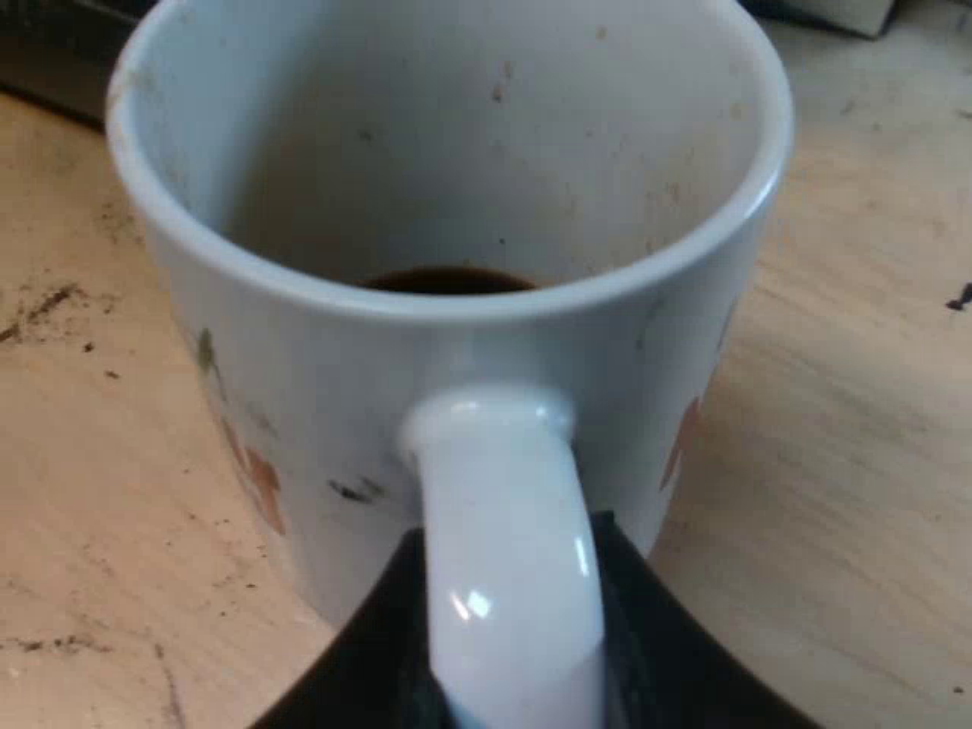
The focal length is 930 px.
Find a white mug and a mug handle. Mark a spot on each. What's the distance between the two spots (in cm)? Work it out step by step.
White mug: at (312, 148), depth ≈ 15.5 cm
Mug handle: at (511, 562), depth ≈ 8.2 cm
Difference in the image plane ≈ 6.3 cm
Depth difference = 15.5 - 8.2 = 7.3 cm
Straight-line distance = √(difference in the image plane² + depth difference²) = √(6.3² + 7.3²) = 9.6 cm
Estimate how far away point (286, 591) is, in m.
0.28
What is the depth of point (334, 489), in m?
0.12
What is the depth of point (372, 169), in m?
0.17
